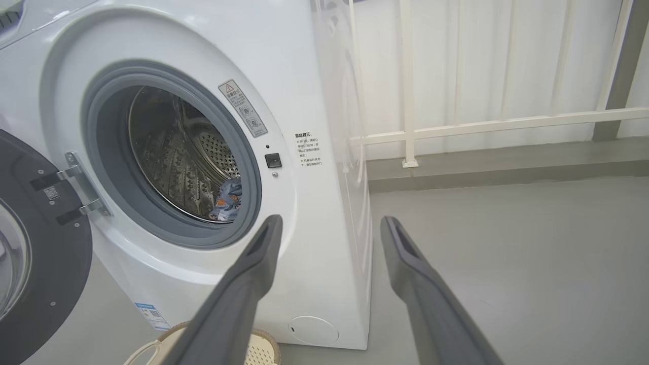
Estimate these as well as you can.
Depth reading at the white railing at [481, 124]? Tell me briefly.

44 inches from the camera.

Range to pixel [104, 313]? Tell me briefly.

Maybe 32 inches.

What's the distance from my viewpoint to pixel [118, 334]? Tell me briefly.

Estimated at 29 inches.

Does pixel [538, 198] sit beyond the 20 inches mark from the camera? (Y/N)

Y

Guess how far pixel [531, 233] is from the lens. Answer in a sentence.

It's about 31 inches away.

Range to pixel [213, 31]? Tell me briefly.

Roughly 11 inches from the viewpoint.

